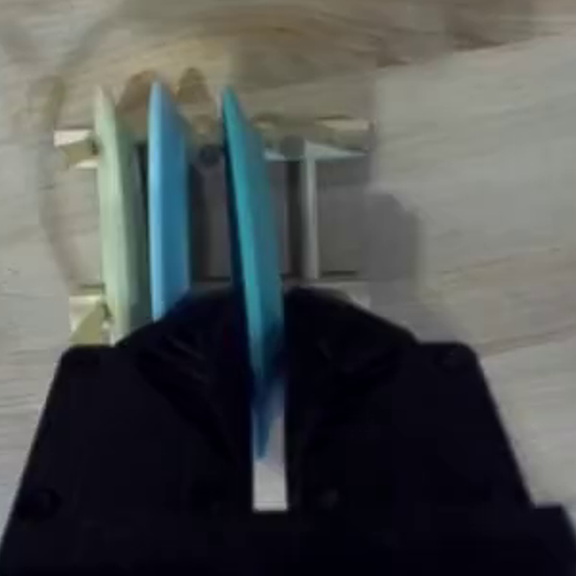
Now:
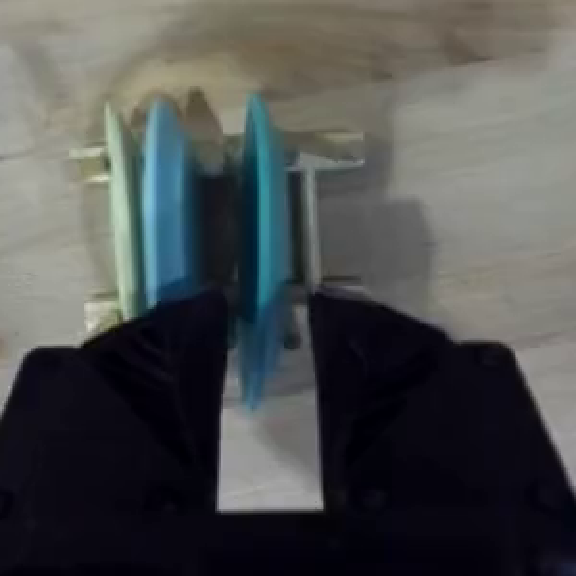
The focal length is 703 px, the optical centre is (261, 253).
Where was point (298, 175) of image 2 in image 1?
[298, 165]
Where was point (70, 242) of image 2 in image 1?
[54, 237]
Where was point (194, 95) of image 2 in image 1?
[191, 77]
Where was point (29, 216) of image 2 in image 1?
[10, 208]
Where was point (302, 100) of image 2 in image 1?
[301, 86]
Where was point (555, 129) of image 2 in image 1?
[565, 118]
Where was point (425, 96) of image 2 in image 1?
[430, 83]
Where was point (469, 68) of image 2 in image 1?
[476, 53]
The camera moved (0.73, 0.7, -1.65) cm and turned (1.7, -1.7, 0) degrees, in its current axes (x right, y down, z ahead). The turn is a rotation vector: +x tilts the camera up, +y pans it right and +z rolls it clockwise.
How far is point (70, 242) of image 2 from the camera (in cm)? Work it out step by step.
Same point in image 1: (54, 237)
Lens distortion: small
Corrected for the turn = (54, 237) rotated by (-1.7, 1.7, 0) degrees = (77, 258)
Disparity in y = 258 − 242 = 16 px
Pixels from centre = 258 − 253 = 5 px
Depth = (focal length × move down − pixels from centre × move ahead) ÷ disparity = (703 × 0.7 − 5 × (-1.65)) ÷ 16 = (492.1 − (-8.25)) ÷ 16 = 500.35 ÷ 16 = 31.3 cm
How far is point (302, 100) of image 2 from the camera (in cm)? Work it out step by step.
Same point in image 1: (301, 86)
Lens distortion: small
Corrected for the turn = (301, 86) rotated by (-1.7, 1.7, 0) degrees = (322, 108)
Disparity in x = 322 − 302 = 20 px
Pixels from centre = 322 − 261 = 61 px
Depth = (focal length × move right − pixels from centre × move ahead) ÷ disparity = (703 × 0.73 − 61 × (-1.65)) ÷ 20 = (513.19 − (-100.65)) ÷ 20 = 613.84 ÷ 20 = 30.7 cm
